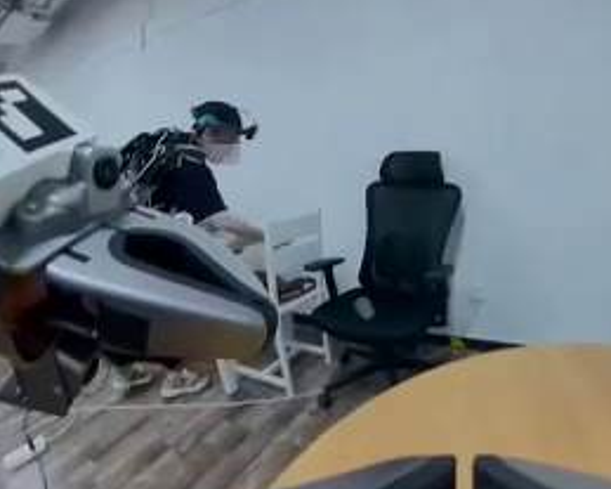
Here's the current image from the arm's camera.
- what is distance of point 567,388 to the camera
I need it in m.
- ~0.4 m
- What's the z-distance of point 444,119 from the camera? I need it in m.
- ~1.7 m
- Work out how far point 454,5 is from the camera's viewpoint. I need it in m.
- ~1.5 m
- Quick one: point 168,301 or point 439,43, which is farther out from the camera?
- point 439,43
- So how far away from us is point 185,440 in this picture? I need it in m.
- ~1.5 m
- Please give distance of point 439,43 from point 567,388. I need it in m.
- ~1.7 m
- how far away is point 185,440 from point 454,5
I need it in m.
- ~2.4 m
